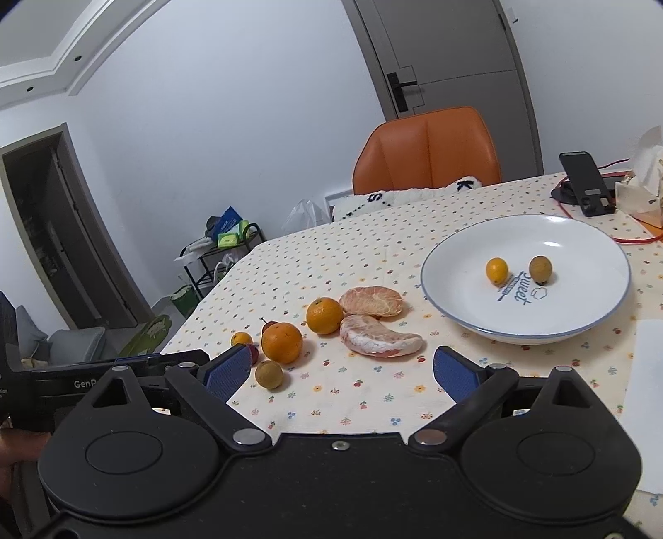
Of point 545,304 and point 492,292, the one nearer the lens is point 545,304.
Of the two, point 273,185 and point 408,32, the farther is point 273,185.
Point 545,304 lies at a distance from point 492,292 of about 6 cm.
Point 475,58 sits 130 cm from the camera.
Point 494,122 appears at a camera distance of 147 cm.
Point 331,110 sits 162 cm from the camera.
